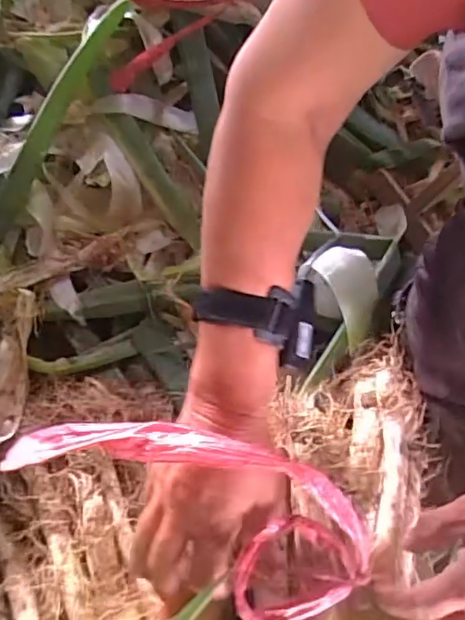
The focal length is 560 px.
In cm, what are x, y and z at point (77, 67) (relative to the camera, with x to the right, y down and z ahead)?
(-19.6, -30.7, 67.9)

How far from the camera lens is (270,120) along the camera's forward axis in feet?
1.05

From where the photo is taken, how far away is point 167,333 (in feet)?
2.01

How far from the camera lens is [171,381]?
598 mm

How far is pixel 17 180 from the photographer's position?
669mm

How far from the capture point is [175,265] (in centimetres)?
64.5

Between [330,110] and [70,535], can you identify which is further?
[70,535]

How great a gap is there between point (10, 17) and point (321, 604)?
30.52 inches

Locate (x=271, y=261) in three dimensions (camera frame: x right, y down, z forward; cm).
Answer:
(2.6, -3.2, 35.8)

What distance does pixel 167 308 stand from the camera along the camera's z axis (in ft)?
2.03

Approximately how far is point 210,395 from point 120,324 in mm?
271

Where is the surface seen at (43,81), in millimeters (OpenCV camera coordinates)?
(-245, -298, 702)

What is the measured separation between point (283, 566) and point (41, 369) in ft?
1.09

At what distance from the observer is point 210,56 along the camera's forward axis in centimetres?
69.8

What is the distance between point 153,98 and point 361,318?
1.283ft

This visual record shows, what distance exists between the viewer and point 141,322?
609 millimetres

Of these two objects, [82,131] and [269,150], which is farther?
[82,131]

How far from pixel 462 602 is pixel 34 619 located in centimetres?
33.1

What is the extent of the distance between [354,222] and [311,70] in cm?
43.1

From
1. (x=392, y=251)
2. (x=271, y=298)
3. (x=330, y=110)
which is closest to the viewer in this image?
(x=330, y=110)

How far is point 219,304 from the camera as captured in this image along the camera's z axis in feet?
1.17

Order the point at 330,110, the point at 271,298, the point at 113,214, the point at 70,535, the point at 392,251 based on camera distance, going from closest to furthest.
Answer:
1. the point at 330,110
2. the point at 271,298
3. the point at 70,535
4. the point at 392,251
5. the point at 113,214
